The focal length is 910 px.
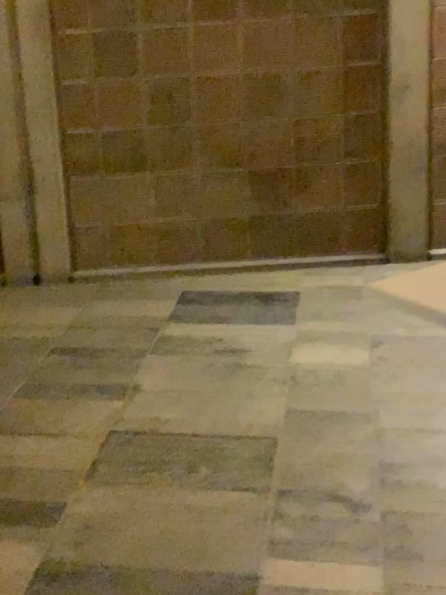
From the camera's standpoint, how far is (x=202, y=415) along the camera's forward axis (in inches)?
133

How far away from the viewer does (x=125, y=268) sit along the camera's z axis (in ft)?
16.1

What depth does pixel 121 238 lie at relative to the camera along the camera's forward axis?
482 cm

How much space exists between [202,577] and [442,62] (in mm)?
3133

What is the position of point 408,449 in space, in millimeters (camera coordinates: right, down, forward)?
(593, 481, 3067)

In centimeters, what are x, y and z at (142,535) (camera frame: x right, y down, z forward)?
(-23, 67, 266)

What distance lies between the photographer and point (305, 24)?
4.50m

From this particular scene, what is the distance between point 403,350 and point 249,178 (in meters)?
1.37

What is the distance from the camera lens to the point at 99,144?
15.2ft

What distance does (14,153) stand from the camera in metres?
4.61

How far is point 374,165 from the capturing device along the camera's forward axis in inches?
188

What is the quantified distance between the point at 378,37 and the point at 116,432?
8.16 feet

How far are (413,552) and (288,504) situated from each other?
1.31 ft

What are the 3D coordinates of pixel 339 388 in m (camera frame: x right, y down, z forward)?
(0.43, 0.34, 3.52)

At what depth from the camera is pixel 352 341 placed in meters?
3.96

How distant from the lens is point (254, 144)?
15.4 ft
